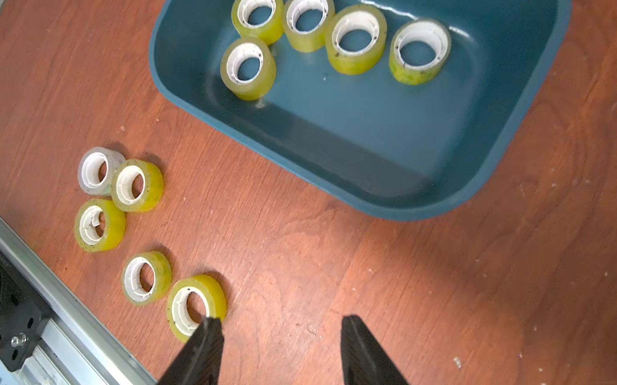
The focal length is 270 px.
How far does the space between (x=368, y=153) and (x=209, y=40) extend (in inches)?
6.95

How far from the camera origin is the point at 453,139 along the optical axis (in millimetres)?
203

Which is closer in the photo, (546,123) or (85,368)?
(546,123)

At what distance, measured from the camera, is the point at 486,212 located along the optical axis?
199 mm

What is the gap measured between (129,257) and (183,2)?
224 mm

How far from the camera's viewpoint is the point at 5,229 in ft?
0.969

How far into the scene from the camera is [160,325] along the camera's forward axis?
24.1 cm

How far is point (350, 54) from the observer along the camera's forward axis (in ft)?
0.687

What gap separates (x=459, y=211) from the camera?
7.97 inches

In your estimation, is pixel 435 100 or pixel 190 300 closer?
pixel 435 100

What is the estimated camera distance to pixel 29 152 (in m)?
0.302

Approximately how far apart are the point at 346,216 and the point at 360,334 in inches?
5.21

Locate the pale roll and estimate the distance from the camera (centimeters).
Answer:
[99,170], 27.3 centimeters

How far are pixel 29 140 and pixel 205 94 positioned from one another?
0.257 meters

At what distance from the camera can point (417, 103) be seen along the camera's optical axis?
0.212 meters

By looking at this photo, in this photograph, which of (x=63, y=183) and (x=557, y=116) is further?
(x=63, y=183)

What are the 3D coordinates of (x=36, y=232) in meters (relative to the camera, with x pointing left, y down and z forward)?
(0.314, 0.043, 0.285)

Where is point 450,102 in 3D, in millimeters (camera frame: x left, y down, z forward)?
(-104, -63, 207)
